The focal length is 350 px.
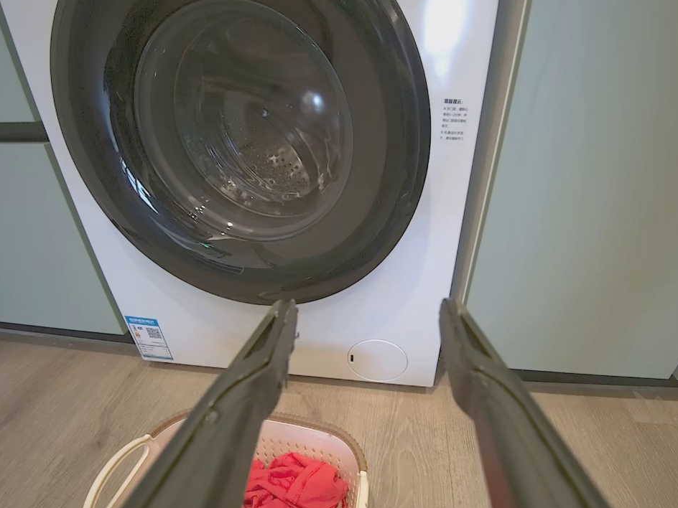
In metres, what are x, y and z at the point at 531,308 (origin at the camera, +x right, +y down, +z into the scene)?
(0.323, 0.093, 0.578)

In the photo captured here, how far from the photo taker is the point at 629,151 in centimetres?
44.1

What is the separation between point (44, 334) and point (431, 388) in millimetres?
919

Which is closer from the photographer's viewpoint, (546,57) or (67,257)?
(546,57)

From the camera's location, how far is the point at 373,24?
0.376 m

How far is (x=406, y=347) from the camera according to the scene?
63.8 centimetres

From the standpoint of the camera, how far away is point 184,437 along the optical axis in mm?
70

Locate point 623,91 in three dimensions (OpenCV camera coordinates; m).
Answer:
(0.355, -0.204, 0.409)

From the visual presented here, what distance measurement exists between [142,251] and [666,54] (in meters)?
0.761

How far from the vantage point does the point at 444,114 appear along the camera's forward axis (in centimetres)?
43.5

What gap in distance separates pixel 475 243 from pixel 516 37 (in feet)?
0.897

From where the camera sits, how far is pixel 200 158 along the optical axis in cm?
54.4

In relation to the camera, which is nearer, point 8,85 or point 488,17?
point 488,17

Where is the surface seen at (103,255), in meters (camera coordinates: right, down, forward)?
(-0.402, 0.002, 0.629)

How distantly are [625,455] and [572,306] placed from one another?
292 millimetres

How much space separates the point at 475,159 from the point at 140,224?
49.7 cm

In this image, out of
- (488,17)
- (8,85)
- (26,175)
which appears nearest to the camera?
(488,17)

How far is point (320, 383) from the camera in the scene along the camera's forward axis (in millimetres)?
734

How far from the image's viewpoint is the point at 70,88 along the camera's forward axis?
0.458m

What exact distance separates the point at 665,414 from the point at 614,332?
0.249m

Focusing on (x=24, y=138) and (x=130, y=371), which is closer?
(x=24, y=138)

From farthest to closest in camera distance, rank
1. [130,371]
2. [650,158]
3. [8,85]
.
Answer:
[130,371]
[8,85]
[650,158]

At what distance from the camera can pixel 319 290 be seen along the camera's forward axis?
0.545 m
